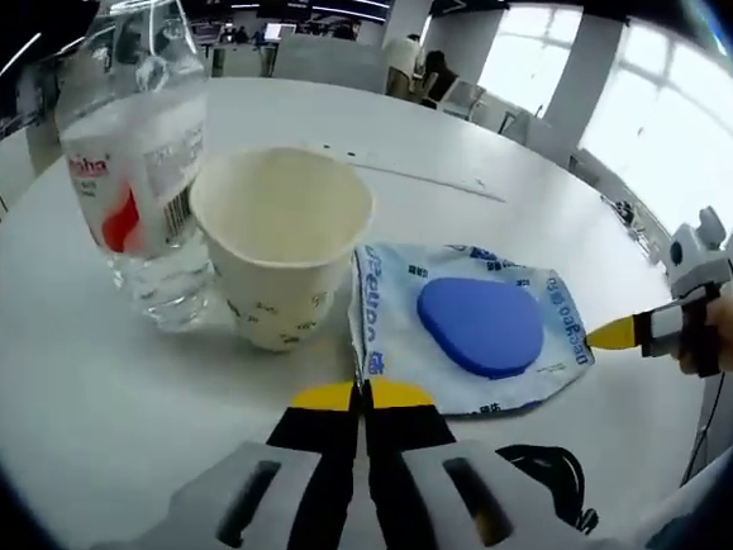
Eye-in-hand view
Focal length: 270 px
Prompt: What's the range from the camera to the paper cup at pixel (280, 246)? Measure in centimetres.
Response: Roughly 12.9 cm.

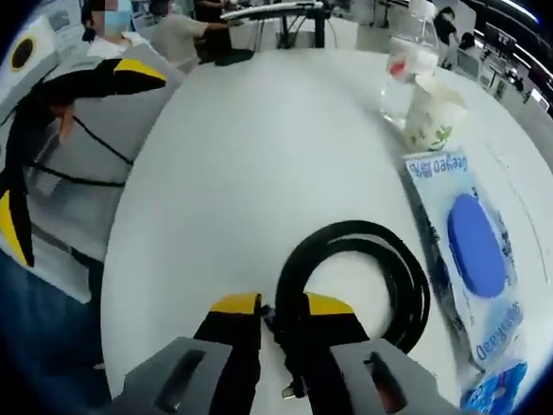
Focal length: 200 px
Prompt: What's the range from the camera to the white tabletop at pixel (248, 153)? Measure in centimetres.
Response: Roughly 20.0 cm.

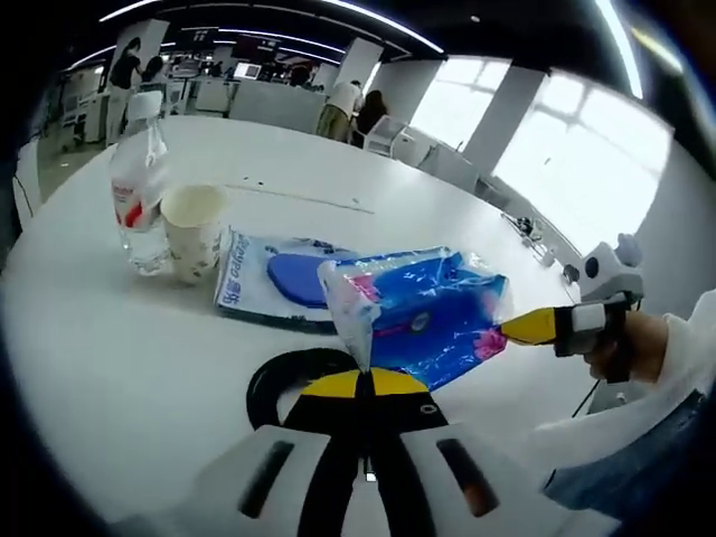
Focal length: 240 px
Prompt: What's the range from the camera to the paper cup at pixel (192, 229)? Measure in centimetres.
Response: Roughly 14.8 cm.

